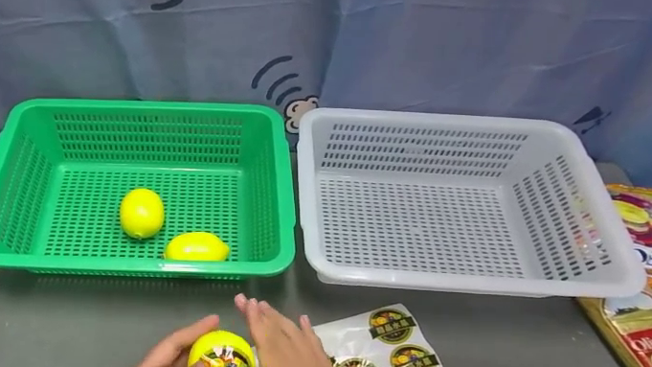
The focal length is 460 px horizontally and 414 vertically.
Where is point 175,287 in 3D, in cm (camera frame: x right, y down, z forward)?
(-18.0, 14.1, 53.3)

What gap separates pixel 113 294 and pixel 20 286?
0.382ft

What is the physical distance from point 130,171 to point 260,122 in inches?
8.01

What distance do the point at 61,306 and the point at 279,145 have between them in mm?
342

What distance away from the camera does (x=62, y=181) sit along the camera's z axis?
1.916ft

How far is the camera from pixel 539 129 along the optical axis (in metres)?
0.707

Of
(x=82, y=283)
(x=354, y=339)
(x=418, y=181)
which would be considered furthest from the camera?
(x=418, y=181)

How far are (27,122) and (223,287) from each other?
1.133 feet

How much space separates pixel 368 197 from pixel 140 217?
1.020 feet

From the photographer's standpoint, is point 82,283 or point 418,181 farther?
point 418,181

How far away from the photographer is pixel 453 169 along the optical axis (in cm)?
70.9

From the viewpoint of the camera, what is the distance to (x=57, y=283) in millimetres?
492

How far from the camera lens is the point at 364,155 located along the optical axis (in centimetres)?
66.4

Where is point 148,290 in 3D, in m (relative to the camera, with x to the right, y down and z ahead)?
(-0.213, 0.143, 0.523)

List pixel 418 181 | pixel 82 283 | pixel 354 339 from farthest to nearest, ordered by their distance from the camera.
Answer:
1. pixel 418 181
2. pixel 354 339
3. pixel 82 283

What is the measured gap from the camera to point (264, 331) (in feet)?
1.221

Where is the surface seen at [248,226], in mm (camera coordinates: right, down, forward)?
(-97, 60, 589)

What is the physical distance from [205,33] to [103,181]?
256mm

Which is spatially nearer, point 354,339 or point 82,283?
point 82,283

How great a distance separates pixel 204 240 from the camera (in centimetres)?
54.4

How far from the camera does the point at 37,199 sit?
536 millimetres

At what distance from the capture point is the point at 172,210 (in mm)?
594
